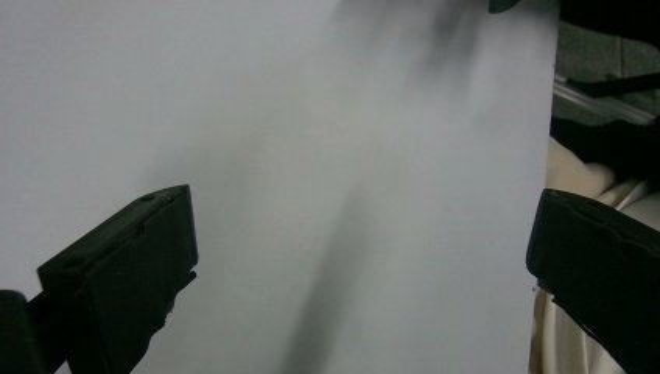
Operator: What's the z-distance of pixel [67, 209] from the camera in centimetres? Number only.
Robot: 17.8
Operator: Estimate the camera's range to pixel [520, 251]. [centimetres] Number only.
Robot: 21.2
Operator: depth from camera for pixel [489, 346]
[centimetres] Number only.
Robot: 18.4
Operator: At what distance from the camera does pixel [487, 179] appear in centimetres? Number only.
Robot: 23.1
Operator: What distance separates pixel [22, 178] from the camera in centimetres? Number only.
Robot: 18.1
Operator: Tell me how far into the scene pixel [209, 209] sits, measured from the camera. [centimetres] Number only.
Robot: 19.1
